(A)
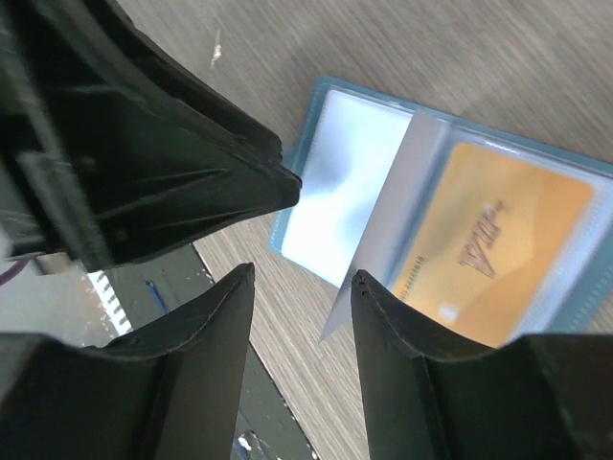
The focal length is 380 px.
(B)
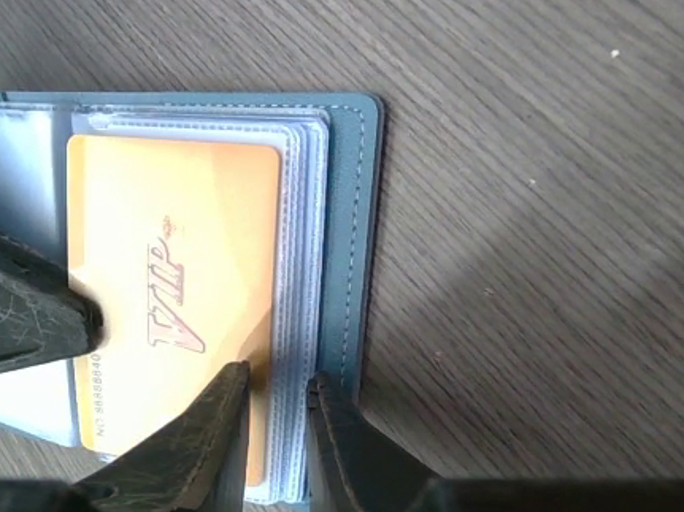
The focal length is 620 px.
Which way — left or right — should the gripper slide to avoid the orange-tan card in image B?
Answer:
right
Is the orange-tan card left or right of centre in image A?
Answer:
right
